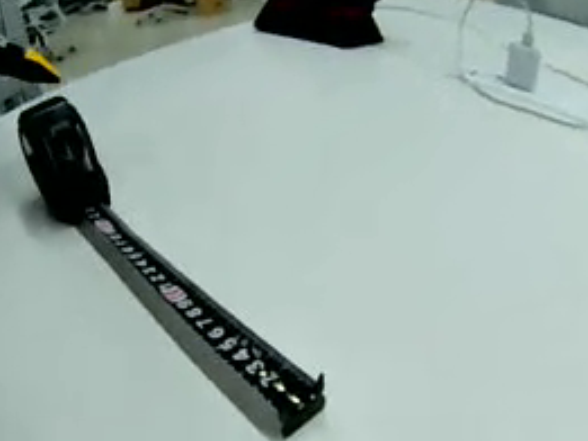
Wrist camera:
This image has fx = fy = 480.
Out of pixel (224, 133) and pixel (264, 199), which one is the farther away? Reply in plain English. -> Of pixel (224, 133) and pixel (264, 199), the more remote from the camera is pixel (224, 133).
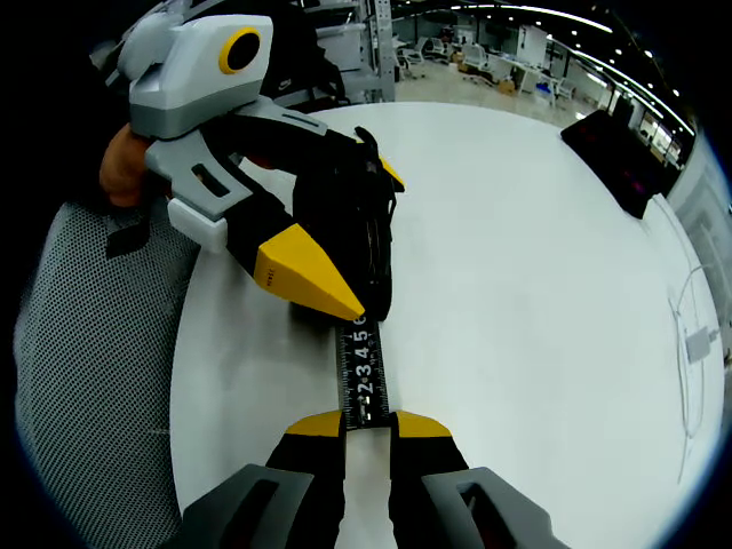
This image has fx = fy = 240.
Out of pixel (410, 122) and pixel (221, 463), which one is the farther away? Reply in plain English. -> Of pixel (410, 122) and pixel (221, 463), the more remote from the camera is pixel (410, 122).
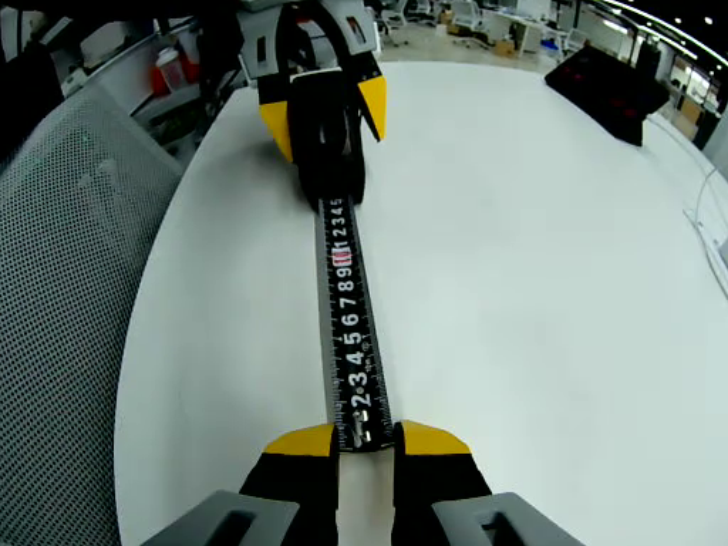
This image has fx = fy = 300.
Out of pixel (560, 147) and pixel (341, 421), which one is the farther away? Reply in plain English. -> Of pixel (560, 147) and pixel (341, 421), the more remote from the camera is pixel (560, 147).
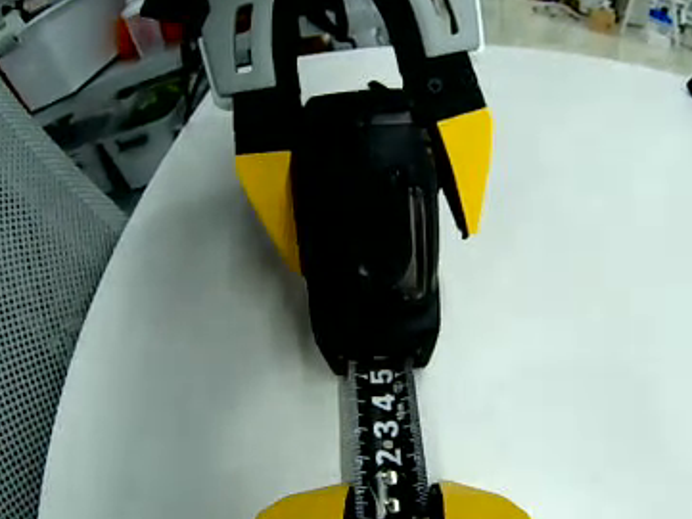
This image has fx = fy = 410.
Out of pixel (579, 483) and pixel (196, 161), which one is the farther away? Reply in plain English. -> Of pixel (579, 483) and pixel (196, 161), the more remote from the camera is pixel (196, 161).
